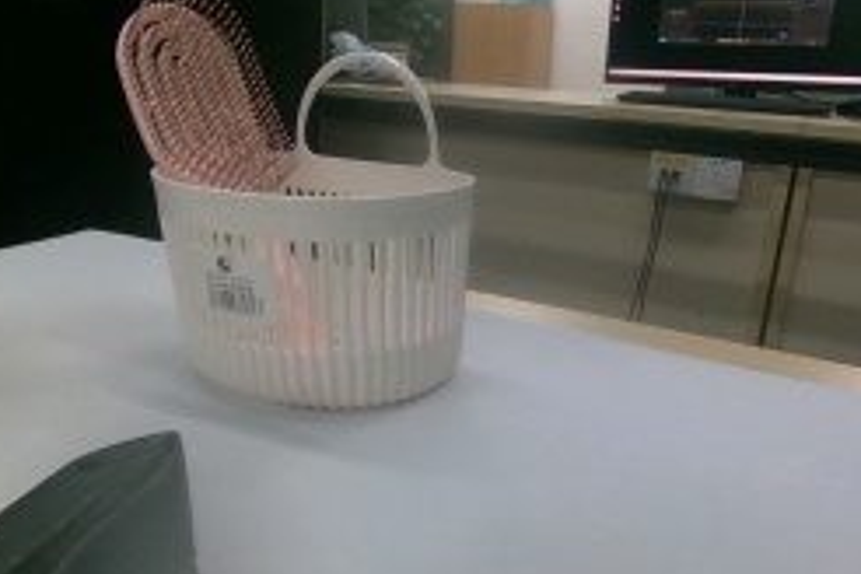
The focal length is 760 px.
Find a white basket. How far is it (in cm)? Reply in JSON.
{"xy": [320, 264], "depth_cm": 32.5}
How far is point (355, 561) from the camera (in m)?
0.259
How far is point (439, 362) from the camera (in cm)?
38.1
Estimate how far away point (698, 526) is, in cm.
28.6
